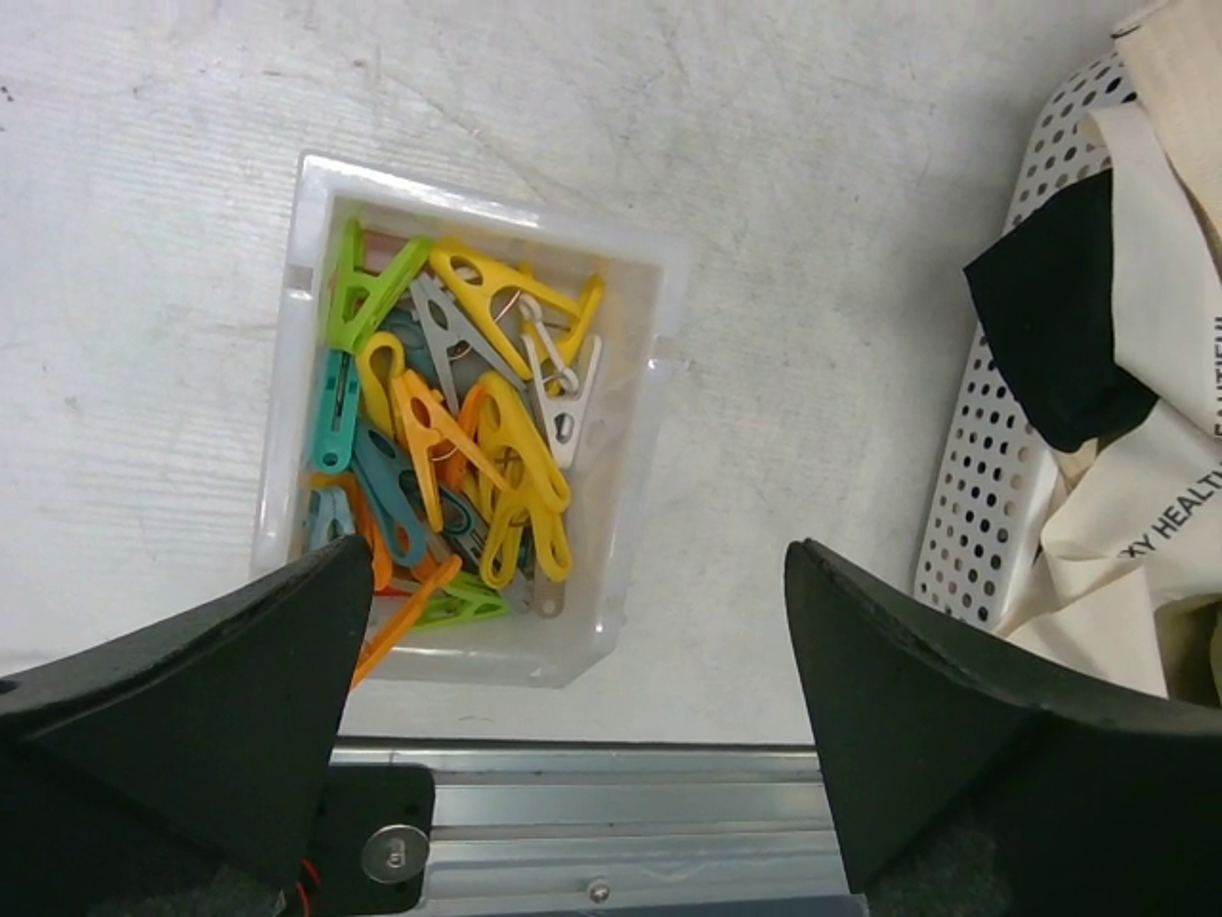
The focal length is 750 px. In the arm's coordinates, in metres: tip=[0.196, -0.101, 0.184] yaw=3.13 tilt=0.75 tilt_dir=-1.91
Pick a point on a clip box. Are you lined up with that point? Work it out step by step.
Clip box: at (650, 383)
Spot straight below the gripper: (493, 449)
Gap right in the picture ≈ 0.046 m
Gap up in the picture ≈ 0.027 m
Picture right, in the arm's axes = (cos(yaw), sin(yaw)) = (cos(3.13), sin(3.13)) = (-1.000, 0.012)
Picture up, in the arm's axes = (-sin(yaw), cos(yaw)) = (-0.012, -1.000)
Move = gap right × picture right + gap up × picture up = 0.046 × (-1.000, 0.012) + 0.027 × (-0.012, -1.000) = (-0.046, -0.026) m
Goal = tip + move = (0.196, -0.101) + (-0.046, -0.026) = (0.150, -0.127) m
Distance to move = √((-0.046)² + (-0.026)²) = 0.053 m
Lined up (within 0.02 m)? 0.053 ≥ 0.02, so no
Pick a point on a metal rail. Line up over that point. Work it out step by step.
Metal rail: at (631, 805)
Spot straight below the gripper: (493, 449)
Gap right in the picture ≈ 0.069 m
Gap up in the picture ≈ -0.187 m
Picture right, in the arm's axes = (cos(yaw), sin(yaw)) = (cos(3.13), sin(3.13)) = (-1.000, 0.012)
Picture up, in the arm's axes = (-sin(yaw), cos(yaw)) = (-0.012, -1.000)
Move = gap right × picture right + gap up × picture up = 0.069 × (-1.000, 0.012) + (-0.187) × (-0.012, -1.000) = (-0.067, 0.188) m
Goal = tip + move = (0.196, -0.101) + (-0.067, 0.188) = (0.129, 0.087) m
Distance to move = √((-0.067)² + 0.188²) = 0.200 m
Already lined up (within 0.02 m)? 0.200 ≥ 0.02, so no
